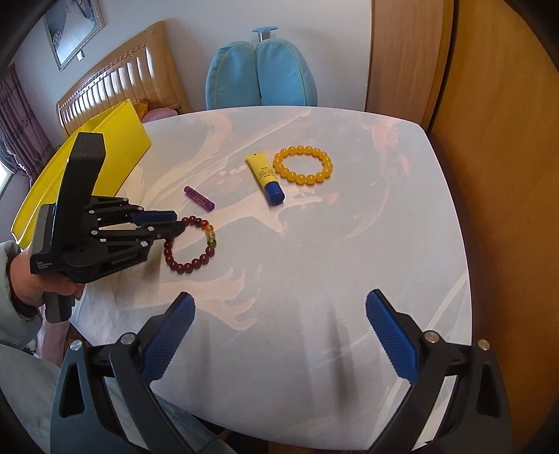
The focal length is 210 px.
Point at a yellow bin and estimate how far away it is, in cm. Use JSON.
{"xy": [126, 140], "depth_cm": 29.5}
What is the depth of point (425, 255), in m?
0.19
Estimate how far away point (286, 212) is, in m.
0.24
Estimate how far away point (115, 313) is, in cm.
18.7
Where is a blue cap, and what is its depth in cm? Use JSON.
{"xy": [272, 189], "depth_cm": 23.5}
